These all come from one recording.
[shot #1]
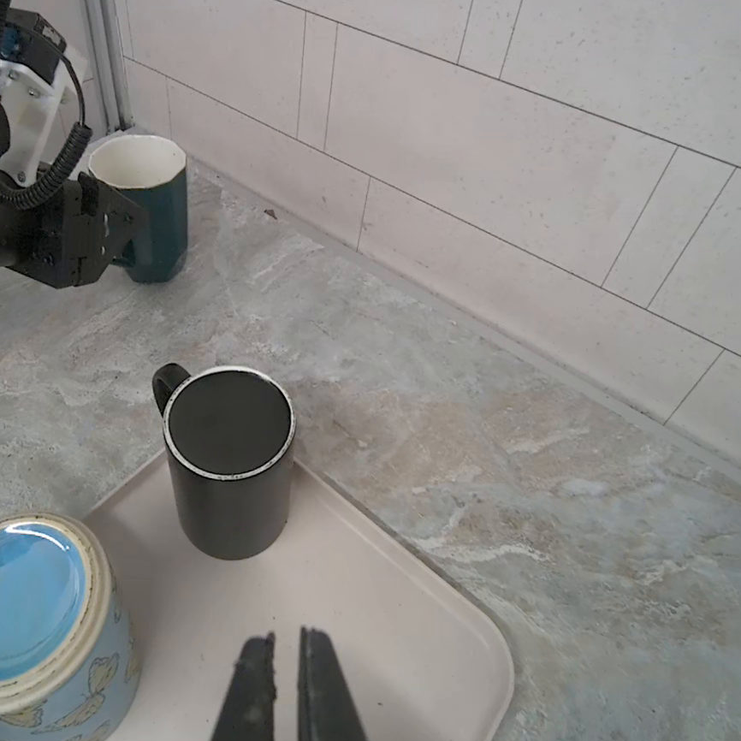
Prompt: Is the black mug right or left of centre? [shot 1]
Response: Left.

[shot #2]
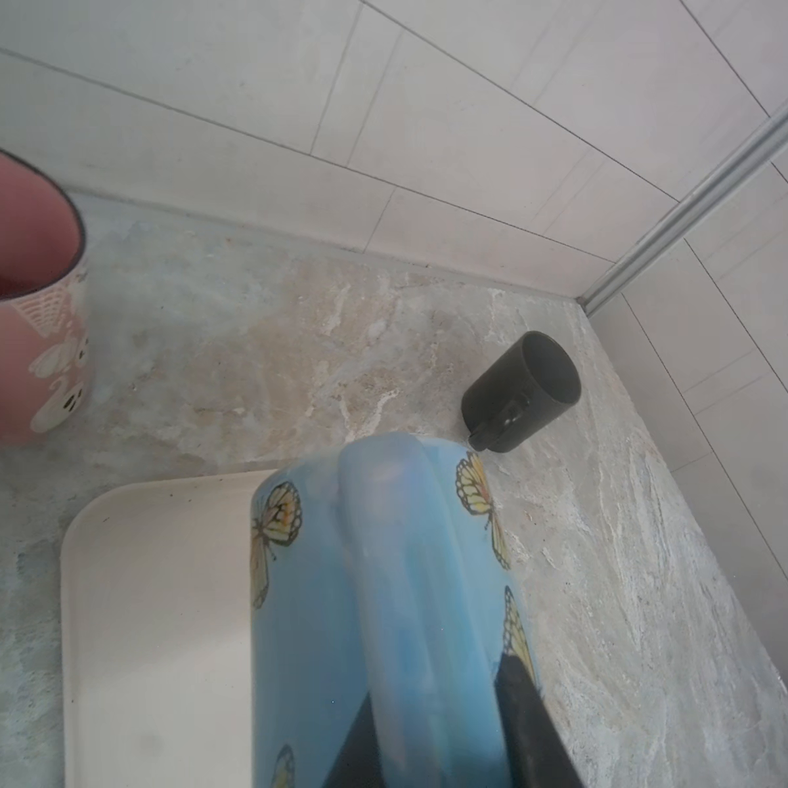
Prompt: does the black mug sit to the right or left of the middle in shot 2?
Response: Right.

